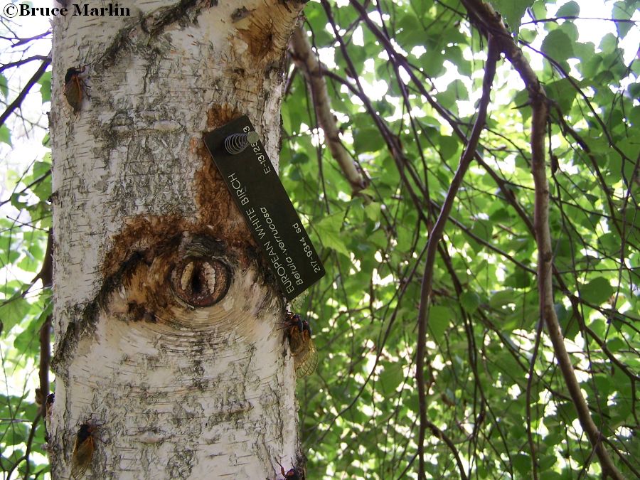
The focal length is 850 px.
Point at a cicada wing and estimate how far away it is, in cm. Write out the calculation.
Pixel: (306, 358)
Edges: (301, 377), (309, 336)
Span in the image = √((309 − 301)² + (377 − 336)²) = 42 px
True span ≈ 2.4 cm
Depth = focal length × true span ÷ span in the image = 850 × 2.4 ÷ 42 = 48.6 cm
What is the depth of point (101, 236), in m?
0.428
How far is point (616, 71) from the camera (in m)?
0.848
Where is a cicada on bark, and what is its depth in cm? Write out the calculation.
Pixel: (301, 345)
Edges: (294, 313), (308, 374)
Span in the image = √((308 − 294)² + (374 − 313)²) = 63 px
True span ≈ 3.4 cm
Depth = focal length × true span ÷ span in the image = 850 × 3.4 ÷ 63 = 45.9 cm
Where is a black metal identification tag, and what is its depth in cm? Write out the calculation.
Pixel: (265, 208)
Edges: (224, 126), (306, 288)
Span in the image = √((306 − 224)² + (288 − 126)²) = 182 px
True span ≈ 9.8 cm
Depth = focal length × true span ÷ span in the image = 850 × 9.8 ÷ 182 = 45.8 cm
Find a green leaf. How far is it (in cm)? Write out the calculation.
Pixel: (333, 233)
Edges: (326, 217), (347, 257)
Span in the image = √((347 − 326)² + (257 − 217)²) = 45 px
True span ≈ 4.0 cm
Depth = focal length × true span ÷ span in the image = 850 × 4.0 ÷ 45 = 75.6 cm
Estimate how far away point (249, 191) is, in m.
0.451
